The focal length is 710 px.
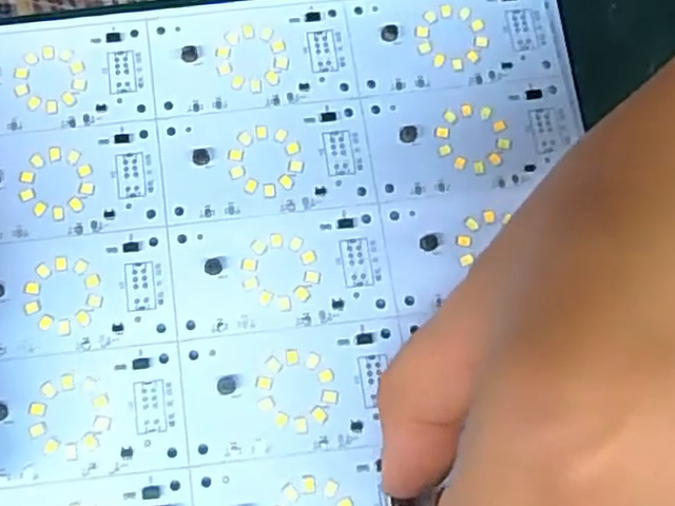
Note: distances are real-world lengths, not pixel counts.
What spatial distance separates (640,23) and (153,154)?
170mm

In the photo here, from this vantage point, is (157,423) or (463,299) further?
(157,423)

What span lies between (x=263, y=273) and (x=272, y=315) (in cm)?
1.2

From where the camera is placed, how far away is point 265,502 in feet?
0.60

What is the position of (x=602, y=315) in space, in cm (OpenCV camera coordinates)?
(3.9, 0.9, 11.8)

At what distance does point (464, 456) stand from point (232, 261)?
8.8 cm

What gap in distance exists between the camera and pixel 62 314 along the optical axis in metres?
0.18

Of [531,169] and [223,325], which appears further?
[531,169]

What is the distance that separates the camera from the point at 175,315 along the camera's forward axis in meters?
0.19

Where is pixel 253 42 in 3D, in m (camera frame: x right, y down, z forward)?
(-0.025, -0.063, 0.207)

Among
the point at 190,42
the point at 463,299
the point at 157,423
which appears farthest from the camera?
the point at 190,42

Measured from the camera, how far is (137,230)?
0.631 ft

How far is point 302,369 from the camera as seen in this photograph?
7.59 inches

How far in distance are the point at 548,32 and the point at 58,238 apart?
0.514 ft

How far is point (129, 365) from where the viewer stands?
0.18 meters

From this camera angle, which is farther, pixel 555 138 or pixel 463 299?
pixel 555 138

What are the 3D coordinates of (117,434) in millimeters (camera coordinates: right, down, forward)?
(-57, 47, 181)

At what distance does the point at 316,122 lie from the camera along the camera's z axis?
0.21m

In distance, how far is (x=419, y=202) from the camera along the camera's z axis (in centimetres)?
20.7

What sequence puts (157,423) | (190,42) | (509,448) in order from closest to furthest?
(509,448), (157,423), (190,42)

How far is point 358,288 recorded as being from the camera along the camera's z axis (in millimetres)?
200

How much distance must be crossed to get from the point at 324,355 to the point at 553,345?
0.09m

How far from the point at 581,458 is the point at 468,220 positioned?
0.348 ft
